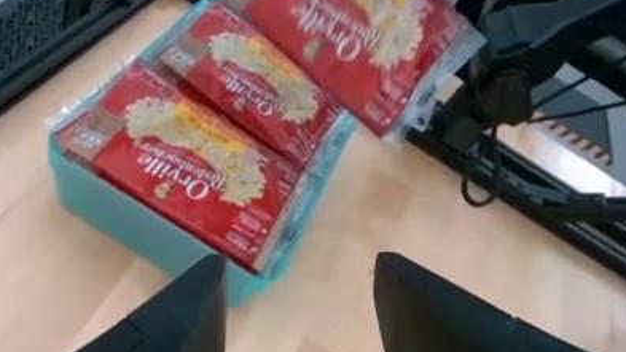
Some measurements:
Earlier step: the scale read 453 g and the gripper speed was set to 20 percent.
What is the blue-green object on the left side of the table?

An open box or bin

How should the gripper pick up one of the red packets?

Pinch its edge gently

which one is more distant point (559,37) or the bag at pixel (340,3)
Reply in plain English.

I think point (559,37).

Tell me the distance between the bag at pixel (340,3) and point (107,317). Reply in plain English.

About 26.0 centimetres.

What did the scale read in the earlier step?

The scale read 453 g.

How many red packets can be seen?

There are three red packets.

